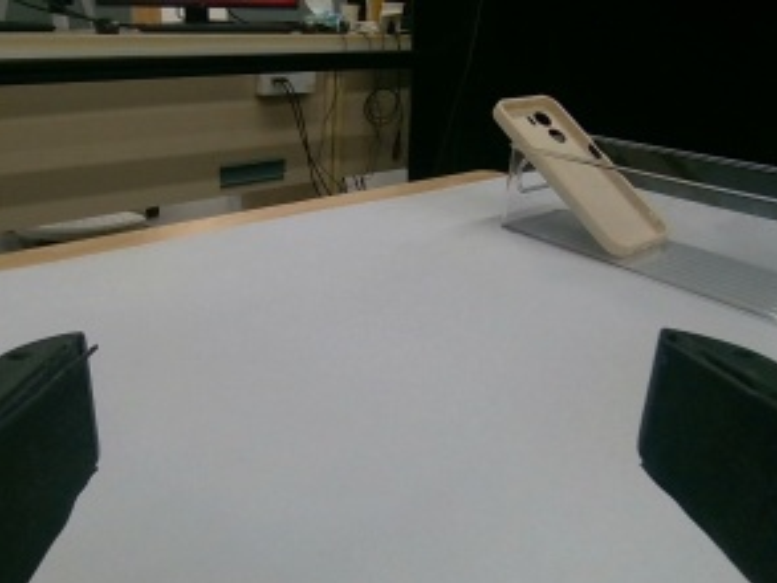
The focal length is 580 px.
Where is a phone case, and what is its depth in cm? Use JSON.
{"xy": [621, 221], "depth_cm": 44.9}
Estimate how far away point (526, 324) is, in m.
0.348
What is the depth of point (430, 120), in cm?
154.3
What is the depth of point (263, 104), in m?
1.588
